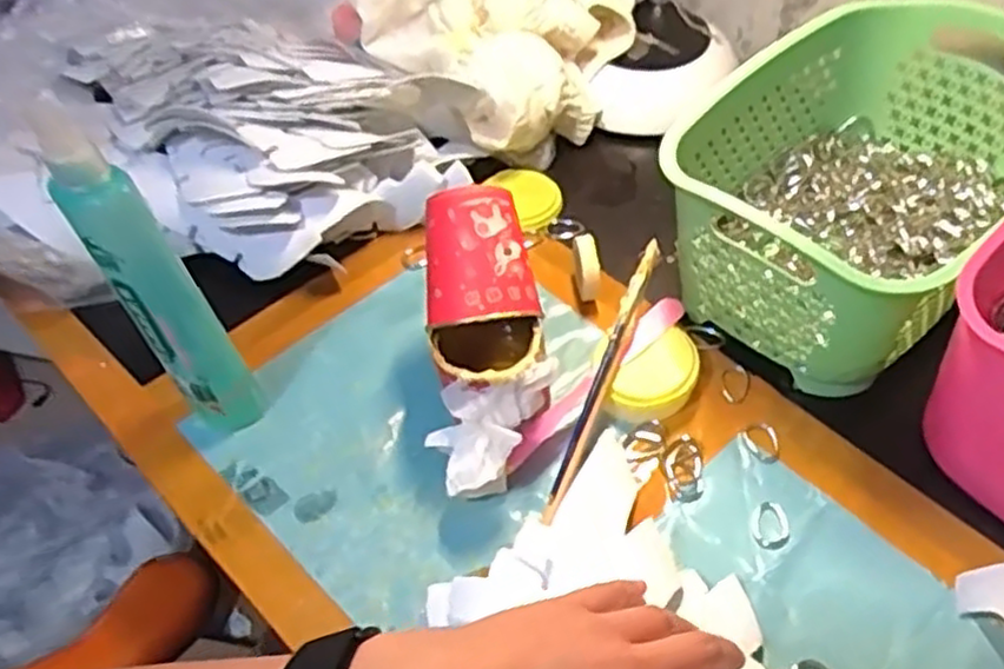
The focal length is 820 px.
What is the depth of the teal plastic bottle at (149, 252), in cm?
45.1
